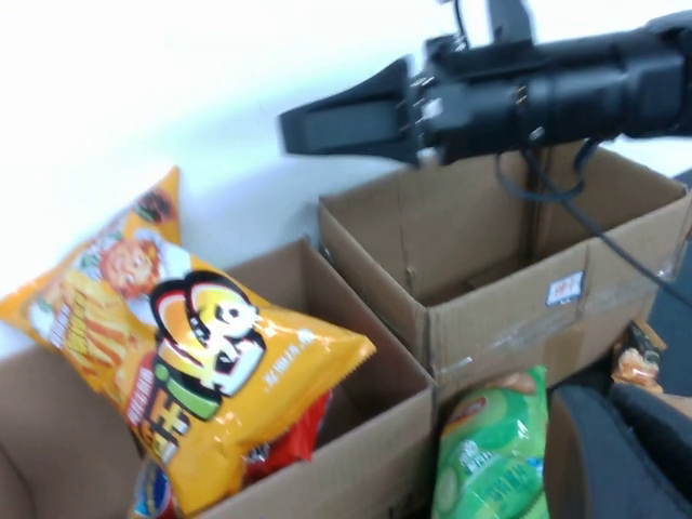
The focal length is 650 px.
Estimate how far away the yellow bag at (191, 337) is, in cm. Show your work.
Actual size: about 18.9 cm
Endpoints: (97, 236), (281, 432)
Size in the image = sqrt((281 - 97)^2 + (432 - 236)^2) = 269 px
Depth = focal length * actual size / size in the image = 650 * 18.9 / 269 = 45.7 cm
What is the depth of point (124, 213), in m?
0.468
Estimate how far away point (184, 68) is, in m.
0.479
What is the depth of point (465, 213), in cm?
68.8
